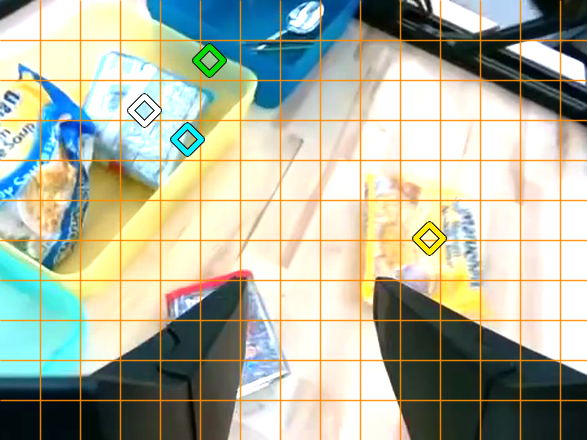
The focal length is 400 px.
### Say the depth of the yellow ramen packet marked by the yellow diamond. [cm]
36.7

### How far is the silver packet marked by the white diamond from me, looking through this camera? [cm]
34.0

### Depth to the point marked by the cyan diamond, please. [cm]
37.4

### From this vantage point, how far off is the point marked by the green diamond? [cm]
38.9

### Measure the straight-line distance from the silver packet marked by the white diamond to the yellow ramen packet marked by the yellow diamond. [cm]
27.9

